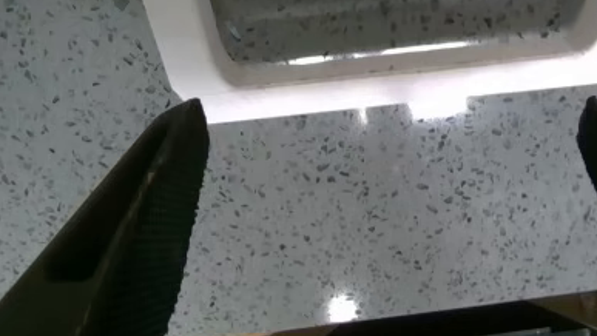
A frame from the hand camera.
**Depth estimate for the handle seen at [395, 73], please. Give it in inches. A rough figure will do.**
It's 6 in away.

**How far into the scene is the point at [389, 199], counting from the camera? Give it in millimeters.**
I'd estimate 214 mm.

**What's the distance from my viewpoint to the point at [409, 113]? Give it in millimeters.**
Close to 192 mm.

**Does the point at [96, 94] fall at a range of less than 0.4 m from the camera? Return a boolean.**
true

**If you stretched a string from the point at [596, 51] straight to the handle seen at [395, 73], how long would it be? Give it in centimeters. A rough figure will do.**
~6 cm

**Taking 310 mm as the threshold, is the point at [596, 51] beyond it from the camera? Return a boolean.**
false

